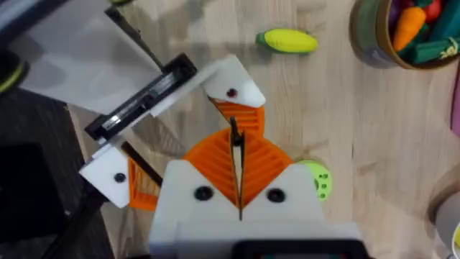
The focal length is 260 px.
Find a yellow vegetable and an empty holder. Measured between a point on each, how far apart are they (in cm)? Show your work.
Yellow vegetable: pixel (289, 41), depth ≈ 37.4 cm
Empty holder: pixel (448, 221), depth ≈ 47.6 cm
Gap across the image ≈ 42.8 cm
Depth gap = 47.6 − 37.4 = 10.2 cm
Total distance = √(gap across the image² + depth gap²) = √(42.8² + 10.2²) = 44.0 cm
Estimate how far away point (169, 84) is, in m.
0.212
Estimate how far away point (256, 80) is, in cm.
41.6
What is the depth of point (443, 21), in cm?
34.9
